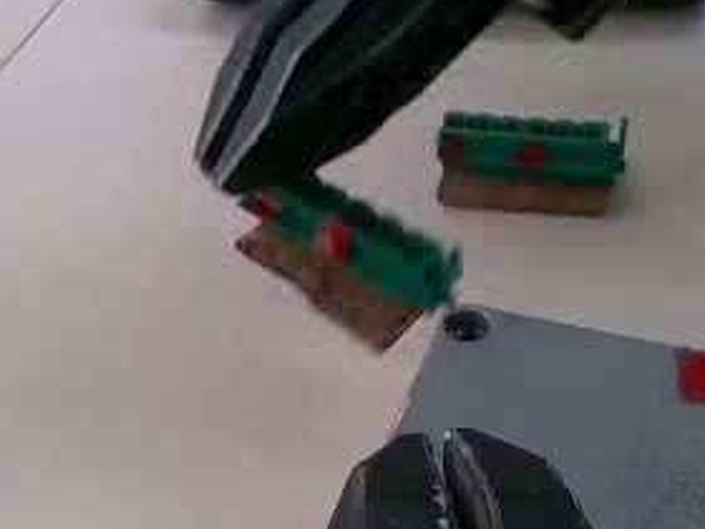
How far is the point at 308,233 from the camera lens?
18.5cm

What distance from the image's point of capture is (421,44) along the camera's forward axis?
17.9 centimetres

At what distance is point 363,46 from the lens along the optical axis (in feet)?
0.576

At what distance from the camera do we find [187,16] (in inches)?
12.90

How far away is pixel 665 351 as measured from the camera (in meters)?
0.162

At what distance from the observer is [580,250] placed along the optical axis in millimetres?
222

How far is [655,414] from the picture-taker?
15.5 centimetres

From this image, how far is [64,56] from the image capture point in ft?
1.051

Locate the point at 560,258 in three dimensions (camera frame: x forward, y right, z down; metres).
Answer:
(0.221, 0.045, -0.001)

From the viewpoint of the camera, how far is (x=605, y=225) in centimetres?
23.0
